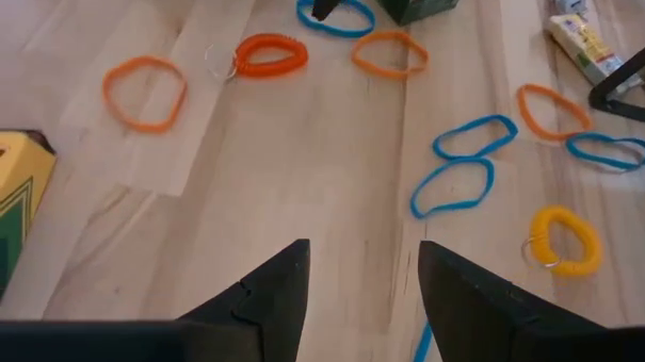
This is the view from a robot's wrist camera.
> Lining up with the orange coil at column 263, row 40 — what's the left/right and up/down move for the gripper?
2.8 in to the left / 2.9 in up
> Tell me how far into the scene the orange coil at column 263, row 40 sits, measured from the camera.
Around 10.8 in
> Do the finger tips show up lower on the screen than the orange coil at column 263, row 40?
Yes
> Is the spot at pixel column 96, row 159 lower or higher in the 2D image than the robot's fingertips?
Higher
